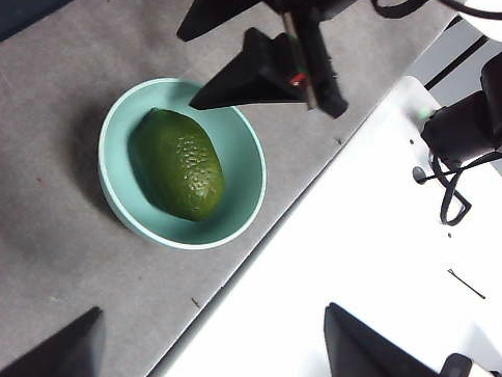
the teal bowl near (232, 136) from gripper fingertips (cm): 25.0
